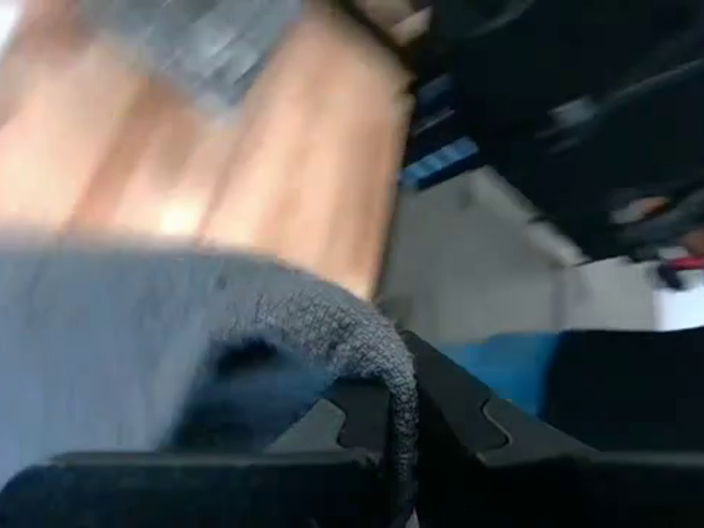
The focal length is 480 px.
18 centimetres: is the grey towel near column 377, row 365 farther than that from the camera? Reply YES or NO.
NO
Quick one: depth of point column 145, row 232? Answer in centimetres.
approximately 46.4 centimetres
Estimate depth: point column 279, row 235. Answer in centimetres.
approximately 57.2 centimetres
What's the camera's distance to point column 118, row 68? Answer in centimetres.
approximately 49.2 centimetres
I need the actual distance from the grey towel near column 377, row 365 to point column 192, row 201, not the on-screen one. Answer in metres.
approximately 0.470 metres
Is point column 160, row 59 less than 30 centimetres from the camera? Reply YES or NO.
NO
